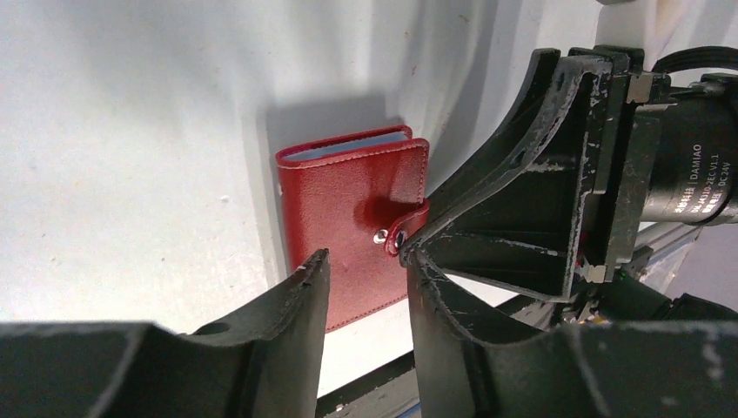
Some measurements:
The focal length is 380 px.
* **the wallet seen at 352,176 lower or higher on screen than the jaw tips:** higher
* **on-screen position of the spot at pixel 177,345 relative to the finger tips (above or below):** below
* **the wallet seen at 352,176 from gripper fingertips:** 4.3 cm
